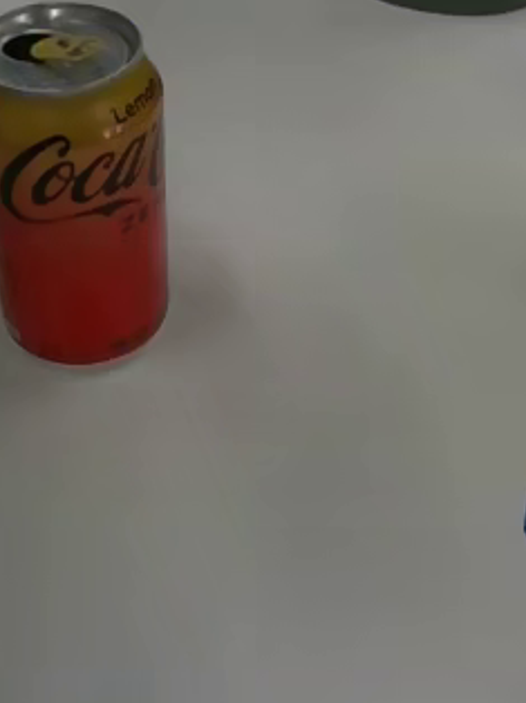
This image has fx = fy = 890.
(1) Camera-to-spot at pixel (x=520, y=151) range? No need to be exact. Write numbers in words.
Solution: forty-four centimetres
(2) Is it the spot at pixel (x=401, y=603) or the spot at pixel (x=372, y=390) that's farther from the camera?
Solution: the spot at pixel (x=372, y=390)
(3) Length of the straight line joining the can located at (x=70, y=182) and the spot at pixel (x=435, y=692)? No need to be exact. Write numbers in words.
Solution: eighteen centimetres
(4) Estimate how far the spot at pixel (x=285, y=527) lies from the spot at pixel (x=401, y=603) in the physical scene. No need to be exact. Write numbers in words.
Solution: four centimetres
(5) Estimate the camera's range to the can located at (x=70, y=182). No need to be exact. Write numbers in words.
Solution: twenty-six centimetres
